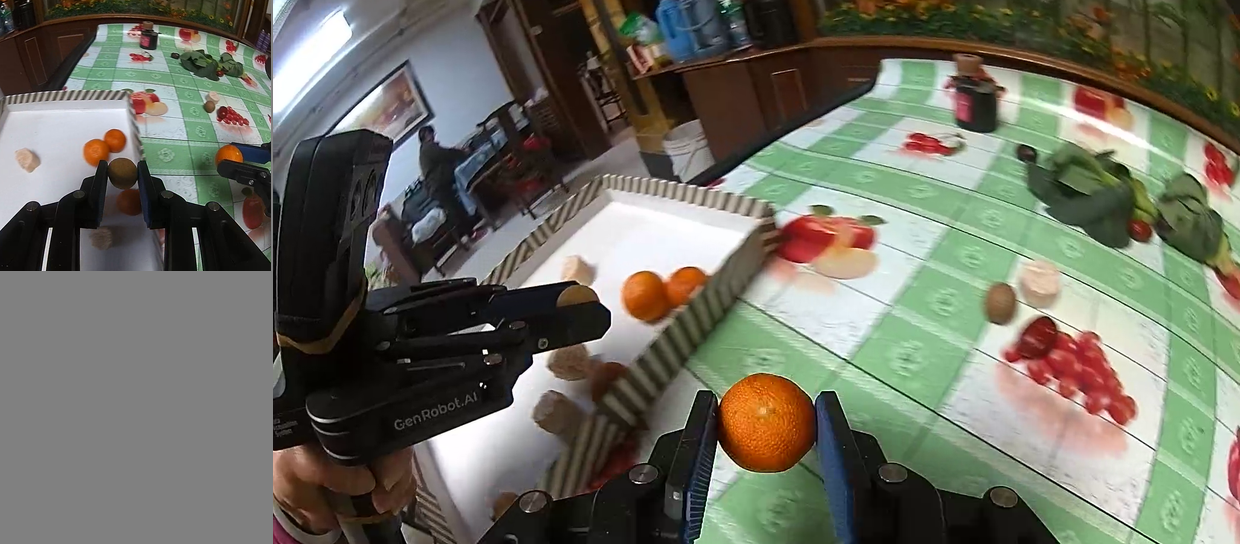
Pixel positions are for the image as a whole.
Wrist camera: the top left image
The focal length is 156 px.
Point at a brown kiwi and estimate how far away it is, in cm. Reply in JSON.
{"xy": [123, 173], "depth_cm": 10.9}
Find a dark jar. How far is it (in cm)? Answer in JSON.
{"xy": [148, 39], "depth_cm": 41.7}
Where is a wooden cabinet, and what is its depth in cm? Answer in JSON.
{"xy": [27, 49], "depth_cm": 101.7}
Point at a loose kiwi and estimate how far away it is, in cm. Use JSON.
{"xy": [209, 106], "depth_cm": 26.0}
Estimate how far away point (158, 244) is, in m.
0.12
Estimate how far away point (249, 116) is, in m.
0.27
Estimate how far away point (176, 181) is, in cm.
18.6
